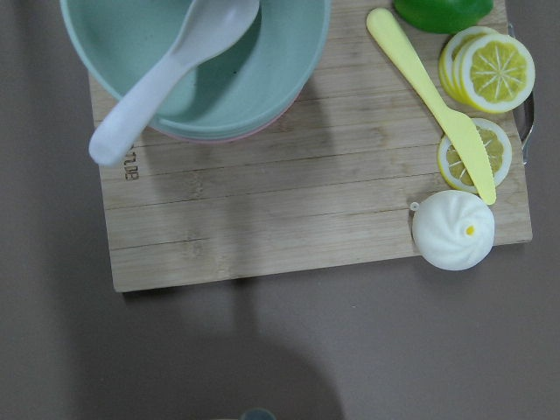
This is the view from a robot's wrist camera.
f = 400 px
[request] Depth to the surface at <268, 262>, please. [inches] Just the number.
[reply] 12.5
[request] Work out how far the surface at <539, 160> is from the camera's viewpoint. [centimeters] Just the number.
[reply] 33.0
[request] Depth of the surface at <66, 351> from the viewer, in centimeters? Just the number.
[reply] 31.6
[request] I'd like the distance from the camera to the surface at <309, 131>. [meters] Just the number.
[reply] 0.318
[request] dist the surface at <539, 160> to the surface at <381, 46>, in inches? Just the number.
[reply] 6.3
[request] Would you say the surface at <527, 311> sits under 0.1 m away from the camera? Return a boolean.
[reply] false
